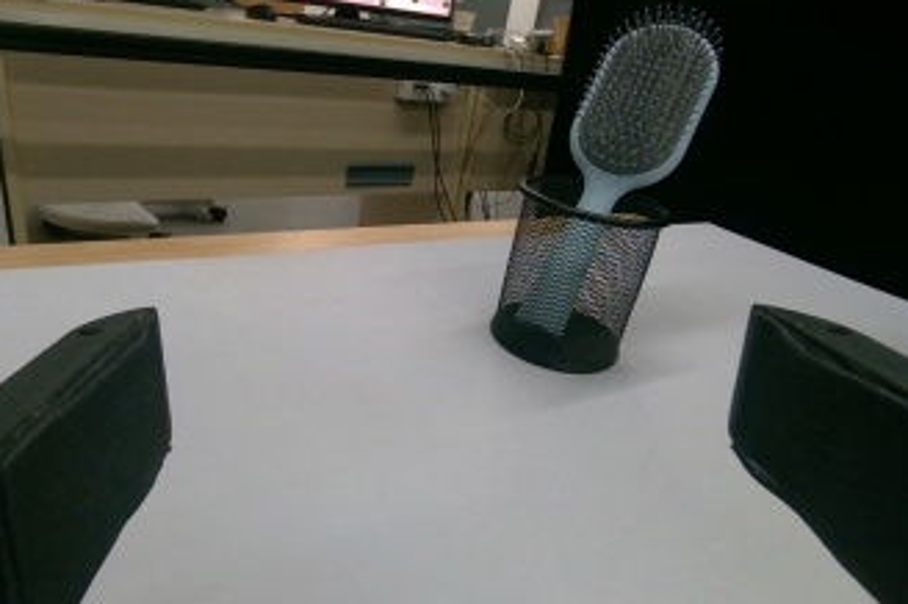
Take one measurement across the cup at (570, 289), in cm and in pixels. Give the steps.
Actual size ≈ 9.4 cm
Edges: (549, 366), (591, 213)
Size in pixels = √((591 − 549)² + (366 − 213)²) = 159 px
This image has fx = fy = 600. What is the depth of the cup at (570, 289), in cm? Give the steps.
Distance from the camera = focal length × actual size / size in pixels = 600 × 9.4 / 159 = 35.5 cm
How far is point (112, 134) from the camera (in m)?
1.314
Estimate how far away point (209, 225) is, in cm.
212.4
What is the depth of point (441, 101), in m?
1.625
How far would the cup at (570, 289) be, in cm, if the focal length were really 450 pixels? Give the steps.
Distance from the camera = focal length × actual size / size in pixels = 450 × 9.4 / 159 = 26.6 cm
